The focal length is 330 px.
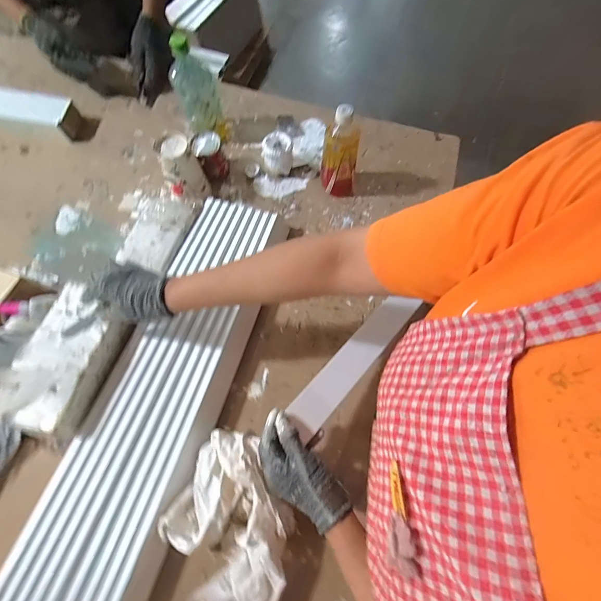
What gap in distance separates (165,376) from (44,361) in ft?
0.535

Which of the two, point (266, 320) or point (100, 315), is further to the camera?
point (266, 320)

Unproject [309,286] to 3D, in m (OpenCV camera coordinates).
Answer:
(0.012, -0.017, 0.390)

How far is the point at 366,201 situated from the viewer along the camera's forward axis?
71.8 cm

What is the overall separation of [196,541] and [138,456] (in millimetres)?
147

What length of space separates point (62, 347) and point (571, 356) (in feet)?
1.978

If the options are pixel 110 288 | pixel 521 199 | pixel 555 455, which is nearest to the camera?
pixel 555 455

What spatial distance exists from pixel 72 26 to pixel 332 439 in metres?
1.151

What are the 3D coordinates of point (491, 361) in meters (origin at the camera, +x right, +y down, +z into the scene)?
(0.121, 0.038, 0.201)

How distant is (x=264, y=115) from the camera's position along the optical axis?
811 mm

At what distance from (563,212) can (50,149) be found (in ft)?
3.196

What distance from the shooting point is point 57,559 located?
0.429m

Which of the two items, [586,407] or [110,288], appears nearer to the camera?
[586,407]

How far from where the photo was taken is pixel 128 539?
451mm

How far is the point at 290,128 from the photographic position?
0.776 metres

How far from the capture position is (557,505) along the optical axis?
0.510 ft

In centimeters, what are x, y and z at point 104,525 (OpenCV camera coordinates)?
(-26.2, 30.2, 45.4)

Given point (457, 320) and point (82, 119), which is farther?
point (82, 119)

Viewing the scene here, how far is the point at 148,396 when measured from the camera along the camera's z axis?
1.767 ft

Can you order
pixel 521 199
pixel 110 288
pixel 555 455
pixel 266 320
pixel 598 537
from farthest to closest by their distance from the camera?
pixel 266 320
pixel 110 288
pixel 521 199
pixel 555 455
pixel 598 537

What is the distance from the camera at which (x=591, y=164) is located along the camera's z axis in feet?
0.566

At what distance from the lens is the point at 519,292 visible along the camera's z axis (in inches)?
7.77

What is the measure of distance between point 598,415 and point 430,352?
0.106m
